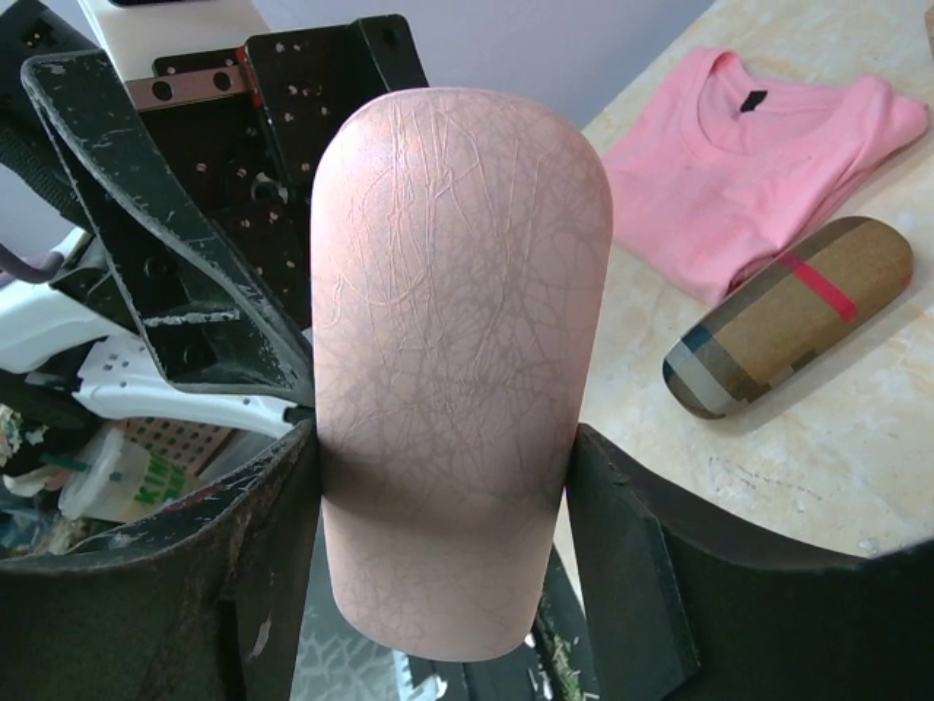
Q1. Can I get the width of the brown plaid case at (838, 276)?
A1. 6.2 cm.

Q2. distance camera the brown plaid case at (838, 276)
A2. 33.3 cm.

